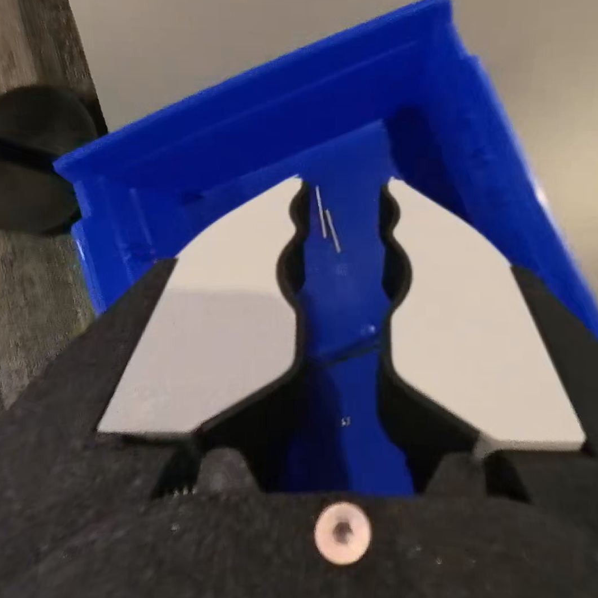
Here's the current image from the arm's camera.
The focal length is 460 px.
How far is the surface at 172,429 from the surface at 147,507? Close to 1.2 centimetres.
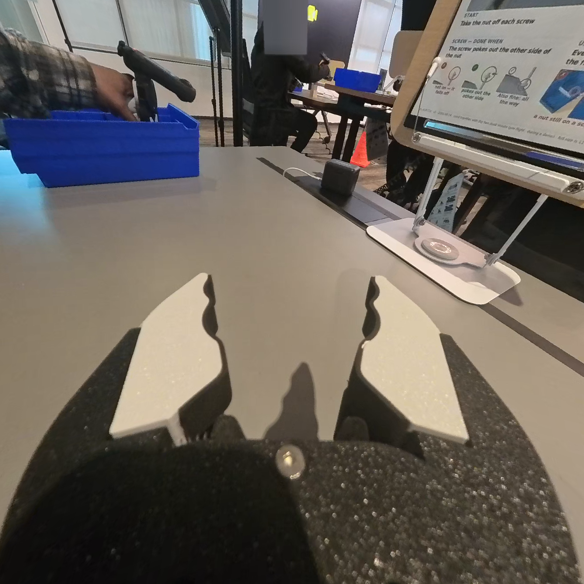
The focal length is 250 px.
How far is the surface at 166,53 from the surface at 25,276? Close to 535.7 centimetres.
